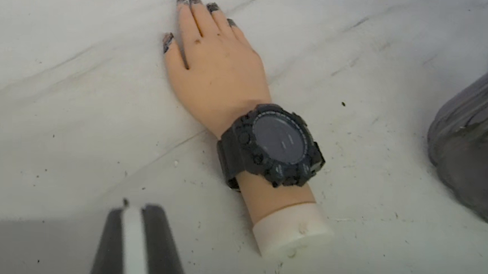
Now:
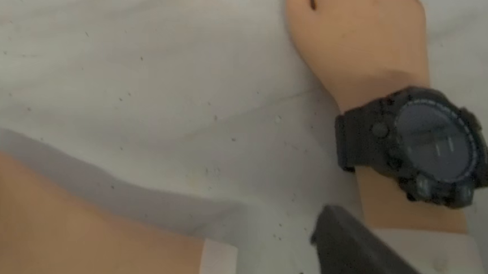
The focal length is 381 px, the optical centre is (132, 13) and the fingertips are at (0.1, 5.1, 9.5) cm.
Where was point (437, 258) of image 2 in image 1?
[300, 224]
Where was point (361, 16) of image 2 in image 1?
[220, 67]
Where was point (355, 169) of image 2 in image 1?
[237, 179]
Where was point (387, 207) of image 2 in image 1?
[262, 199]
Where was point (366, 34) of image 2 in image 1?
[225, 78]
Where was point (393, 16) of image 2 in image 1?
[241, 62]
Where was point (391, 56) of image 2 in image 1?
[244, 90]
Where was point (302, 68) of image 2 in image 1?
[188, 117]
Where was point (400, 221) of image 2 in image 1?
[272, 207]
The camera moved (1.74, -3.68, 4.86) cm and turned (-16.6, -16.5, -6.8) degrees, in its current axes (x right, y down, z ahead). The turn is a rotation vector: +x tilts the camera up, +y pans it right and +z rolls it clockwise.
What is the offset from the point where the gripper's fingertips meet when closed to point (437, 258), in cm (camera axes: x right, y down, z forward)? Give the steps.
In image 1: (300, 224)
Lens distortion: small
Corrected for the turn = (300, 224) rotated by (16.6, 16.5, 6.8) degrees = (398, 144)
Disparity in y = 144 − 258 = -114 px
Pixels from centre = 144 − 13 = 131 px
Depth = (focal length × move down − pixels from centre × move ahead) / disparity = (381 × (-3.68) − 131 × 4.86) / (-114) = (-1402.08 − 636.66) / (-114) = -2038.74 / (-114) = 17.9 cm
Right of the camera ≈ 14.4 cm
Down from the camera ≈ 10.8 cm
Offset = (right, down, depth) − fingertips = (14.4, 10.8, 17.9) − (0.1, 5.1, 9.5) = (14.3, 5.7, 8.4) cm
Between the fingers? no
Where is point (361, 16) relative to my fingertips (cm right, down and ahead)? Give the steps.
In image 1: (220, 67)
Lens distortion: small, but non-square pixels can throw off triangulation
Depth ≈ 25.2 cm
Right of the camera = (x − centre x) × depth / focal length = (361 − 132) × 25.2 / 381 = 15.1 cm
Down from the camera = (y − centre y) × depth / focal length = (16 − 13) × 25.2 / 381 = 0.2 cm
Offset = (right, down, depth) − fingertips = (15.1, 0.2, 25.2) − (0.1, 5.1, 9.5) = (15.0, -4.9, 15.7) cm
Between the fingers? no
